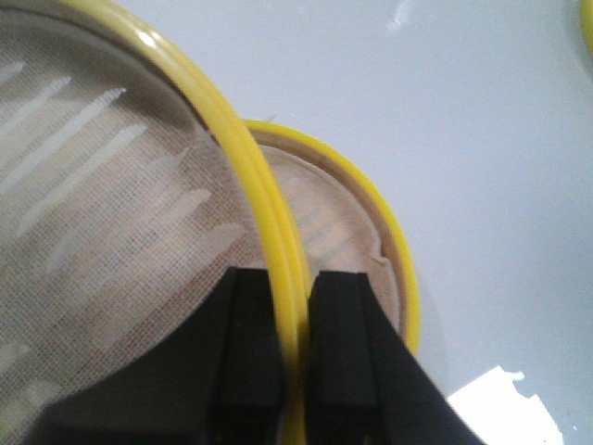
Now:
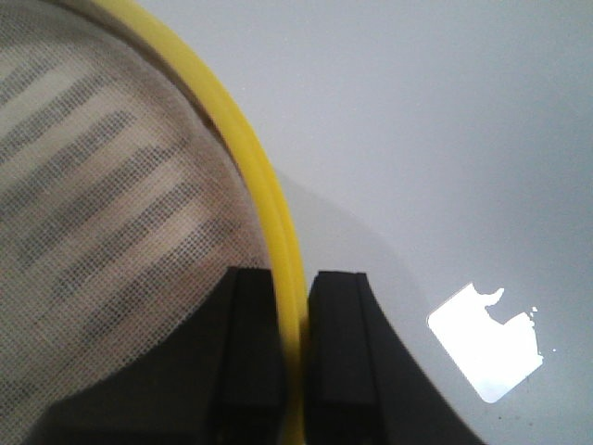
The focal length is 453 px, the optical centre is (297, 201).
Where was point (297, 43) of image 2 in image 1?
[408, 142]
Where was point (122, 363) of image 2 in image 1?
hidden
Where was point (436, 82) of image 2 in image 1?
[510, 182]
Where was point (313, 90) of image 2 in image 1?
[418, 177]
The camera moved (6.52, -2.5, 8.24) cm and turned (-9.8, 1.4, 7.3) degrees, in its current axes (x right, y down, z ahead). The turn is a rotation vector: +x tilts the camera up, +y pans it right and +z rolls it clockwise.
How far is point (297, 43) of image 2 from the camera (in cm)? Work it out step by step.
Match in image 1: (408, 142)
Lens distortion: small
Corrected for the turn = (408, 142) rotated by (9.8, -1.4, -7.3) degrees = (387, 48)
Parallax in x = 387 − 297 = 90 px
Pixels from centre = 387 − 297 = 90 px
Depth = (focal length × move right − pixels from centre × move ahead) ÷ parallax = (453 × 6.52 − 90 × 8.24) ÷ 90 = (2953.56 − 741.6) ÷ 90 = 2211.96 ÷ 90 = 24.6 cm
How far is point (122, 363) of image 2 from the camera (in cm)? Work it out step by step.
Match in image 1: hidden, so can't triangulate
Depth by eye ≈ 14.3 cm
